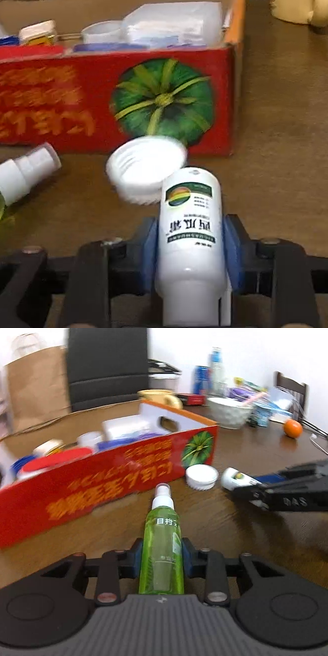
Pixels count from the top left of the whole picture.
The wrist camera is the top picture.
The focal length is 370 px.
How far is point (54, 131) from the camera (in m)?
0.221
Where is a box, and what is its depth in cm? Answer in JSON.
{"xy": [71, 108], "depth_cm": 20.8}
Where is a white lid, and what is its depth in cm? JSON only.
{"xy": [148, 170], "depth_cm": 18.8}
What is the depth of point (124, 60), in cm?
18.5
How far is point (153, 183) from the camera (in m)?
0.184
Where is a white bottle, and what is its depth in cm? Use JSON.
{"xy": [190, 237], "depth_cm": 12.2}
